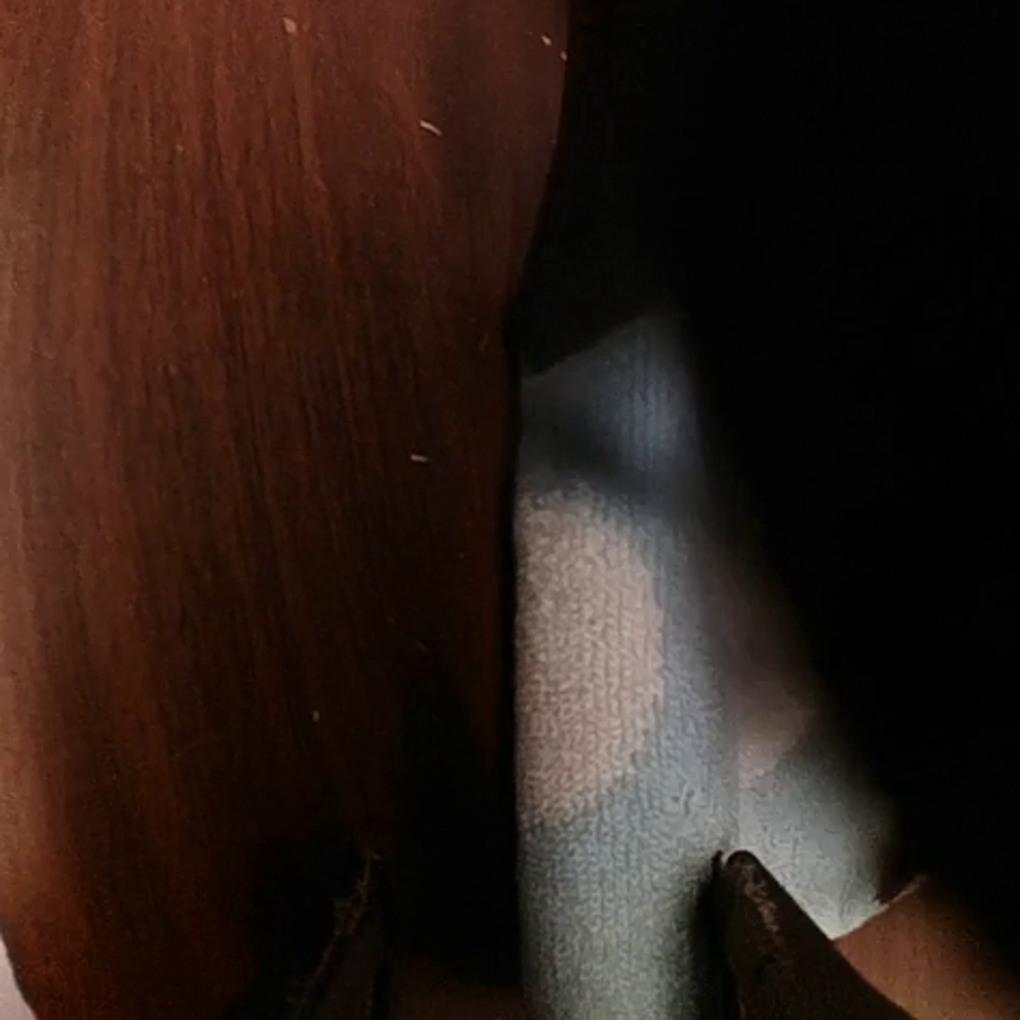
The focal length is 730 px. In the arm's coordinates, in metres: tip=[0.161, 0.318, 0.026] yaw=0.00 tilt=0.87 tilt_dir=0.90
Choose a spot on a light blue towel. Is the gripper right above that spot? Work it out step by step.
Light blue towel: pixel (677, 746)
Spot straight below the gripper: (554, 890)
Offset right in the picture ≈ 0.011 m
Offset up in the picture ≈ 0.021 m
Picture right, in the arm's axes = (cos(yaw), sin(yaw)) = (cos(0.00), sin(0.00)) = (1.000, 0.000)
Picture up, in the arm's axes = (-sin(yaw), cos(yaw)) = (0.000, 1.000)
Move = offset right · picture right + offset up · picture up = 0.011 · (1.000, 0.000) + 0.021 · (0.000, 1.000) = (0.011, 0.021) m
Goal = tip + move = (0.161, 0.318) + (0.011, 0.021) = (0.172, 0.339) m
Distance to move = √(0.011² + 0.021²) = 0.024 m
Lined up (within 0.02 m)? 0.024 ≥ 0.02, so no
